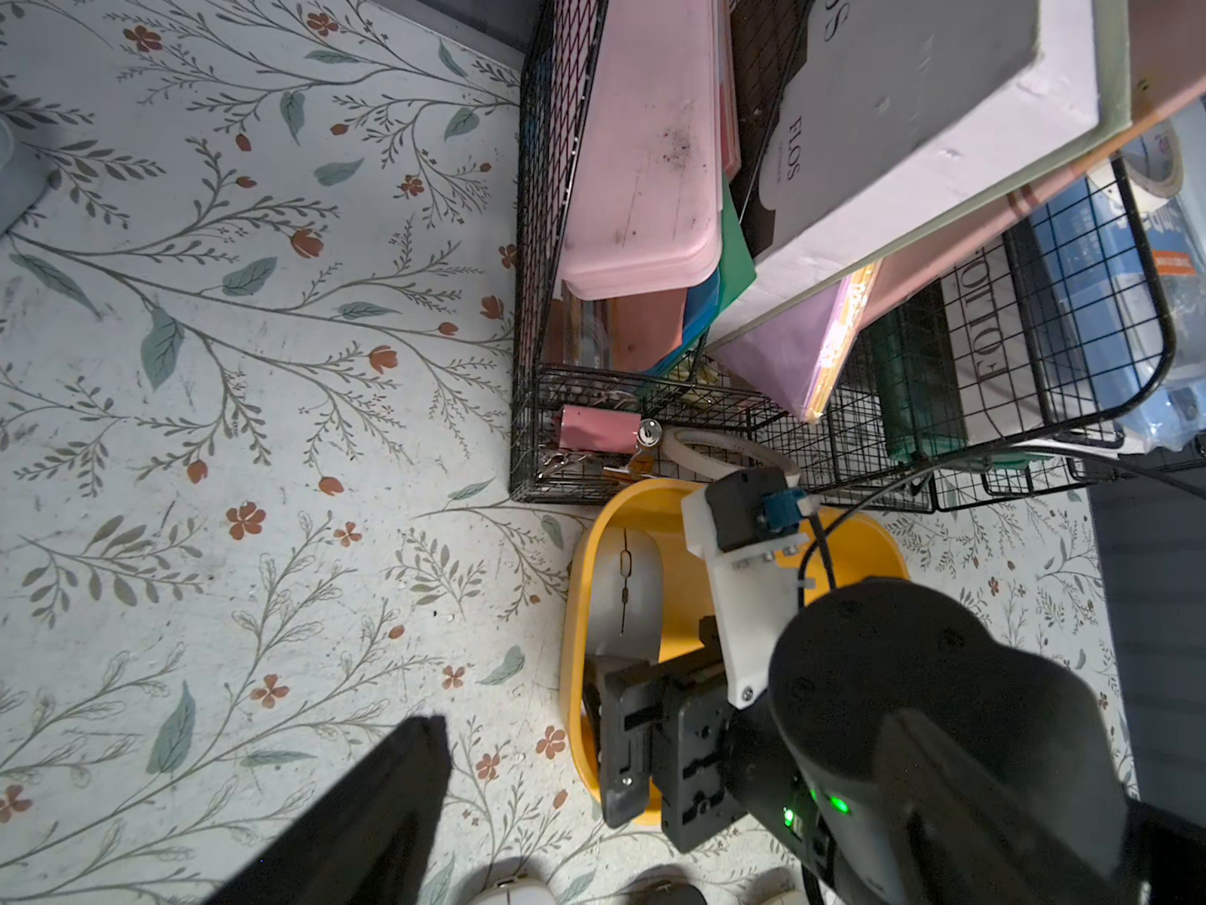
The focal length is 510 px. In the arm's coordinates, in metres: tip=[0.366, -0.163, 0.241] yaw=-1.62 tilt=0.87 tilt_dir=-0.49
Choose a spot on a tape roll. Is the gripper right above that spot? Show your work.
Tape roll: at (704, 466)
Going straight down, the gripper lands at: (478, 656)
Offset right in the picture ≈ 0.106 m
Offset up in the picture ≈ 0.098 m
Picture right, in the arm's axes = (cos(yaw), sin(yaw)) = (cos(-1.62), sin(-1.62)) = (-0.049, -0.999)
Picture up, in the arm's axes = (-sin(yaw), cos(yaw)) = (0.999, -0.049)
Move = offset right × picture right + offset up × picture up = 0.106 × (-0.049, -0.999) + 0.098 × (0.999, -0.049) = (0.093, -0.111) m
Target = tip + move = (0.366, -0.163) + (0.093, -0.111) = (0.459, -0.274) m
Distance to move = √(0.093² + (-0.111)²) = 0.145 m
Lined up (within 0.02 m)? 0.145 ≥ 0.02, so no
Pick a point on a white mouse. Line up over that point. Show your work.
White mouse: at (623, 630)
Going straight down, the gripper lands at: (478, 656)
Offset right in the picture ≈ 0.075 m
Offset up in the picture ≈ 0.013 m
Picture right, in the arm's axes = (cos(yaw), sin(yaw)) = (cos(-1.62), sin(-1.62)) = (-0.049, -0.999)
Picture up, in the arm's axes = (-sin(yaw), cos(yaw)) = (0.999, -0.049)
Move = offset right × picture right + offset up × picture up = 0.075 × (-0.049, -0.999) + 0.013 × (0.999, -0.049) = (0.009, -0.076) m
Target = tip + move = (0.366, -0.163) + (0.009, -0.076) = (0.375, -0.239) m
Distance to move = √(0.009² + (-0.076)²) = 0.077 m
Lined up before the move (within 0.02 m)? 0.077 ≥ 0.02, so no
